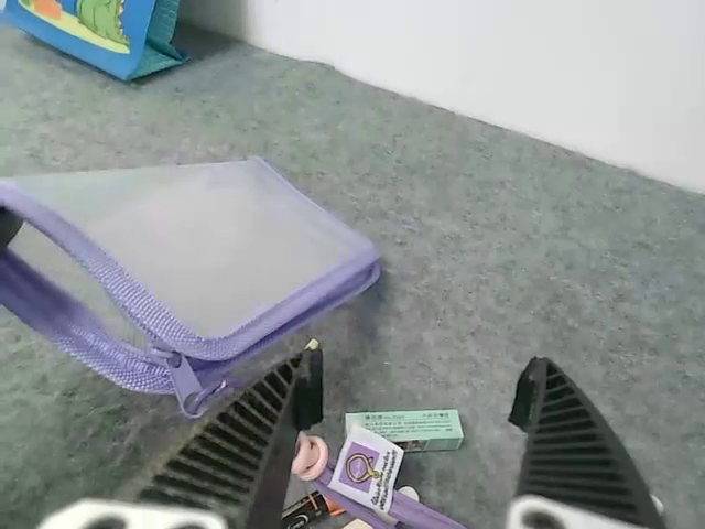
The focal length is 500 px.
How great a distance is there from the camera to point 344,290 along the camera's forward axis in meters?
0.29

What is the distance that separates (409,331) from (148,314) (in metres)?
0.17

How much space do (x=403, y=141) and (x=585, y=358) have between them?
0.25m

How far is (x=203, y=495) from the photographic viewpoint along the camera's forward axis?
78 mm

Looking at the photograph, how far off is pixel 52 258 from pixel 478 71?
38.8 centimetres

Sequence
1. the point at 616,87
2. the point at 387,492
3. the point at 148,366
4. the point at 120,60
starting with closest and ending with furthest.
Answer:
1. the point at 148,366
2. the point at 387,492
3. the point at 616,87
4. the point at 120,60

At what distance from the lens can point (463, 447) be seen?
26.3cm

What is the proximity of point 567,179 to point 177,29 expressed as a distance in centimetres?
46.4

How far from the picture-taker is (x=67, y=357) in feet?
0.93

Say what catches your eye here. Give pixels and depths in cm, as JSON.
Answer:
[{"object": "green box", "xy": [403, 429], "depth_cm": 25.1}]

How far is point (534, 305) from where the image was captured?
333 millimetres

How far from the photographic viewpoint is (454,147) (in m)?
0.46

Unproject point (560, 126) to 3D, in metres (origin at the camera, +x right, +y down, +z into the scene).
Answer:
(0.183, -0.129, 0.464)

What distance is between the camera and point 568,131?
0.46 metres

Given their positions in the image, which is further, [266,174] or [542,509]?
[266,174]

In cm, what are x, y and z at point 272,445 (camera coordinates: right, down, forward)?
(-1.7, 3.4, 9.3)

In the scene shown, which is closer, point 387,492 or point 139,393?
point 387,492

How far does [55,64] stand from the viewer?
0.51 meters
